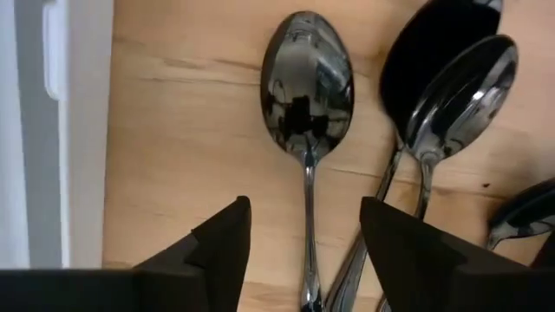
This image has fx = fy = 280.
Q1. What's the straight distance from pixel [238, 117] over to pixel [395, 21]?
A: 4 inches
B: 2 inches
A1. A

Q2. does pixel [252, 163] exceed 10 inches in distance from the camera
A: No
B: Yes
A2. A

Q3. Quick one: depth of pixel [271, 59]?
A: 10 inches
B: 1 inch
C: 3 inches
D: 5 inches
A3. D

